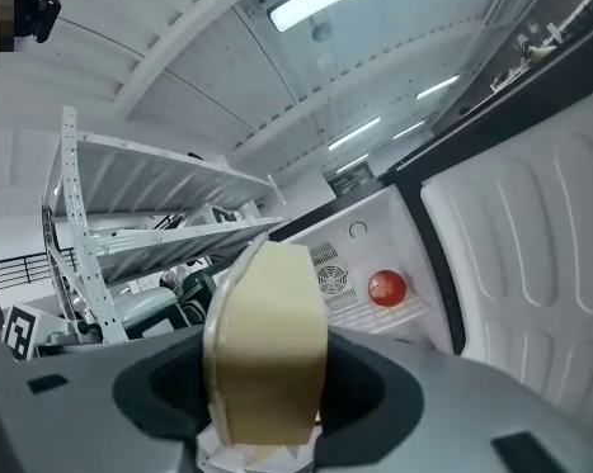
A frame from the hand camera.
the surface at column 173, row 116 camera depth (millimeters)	1525
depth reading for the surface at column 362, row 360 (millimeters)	70
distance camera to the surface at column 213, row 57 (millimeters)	1181
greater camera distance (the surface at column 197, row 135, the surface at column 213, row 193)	surface at column 197, row 135
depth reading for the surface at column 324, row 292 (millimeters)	527
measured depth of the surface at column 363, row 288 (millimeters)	510
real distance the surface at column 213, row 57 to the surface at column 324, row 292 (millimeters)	1981
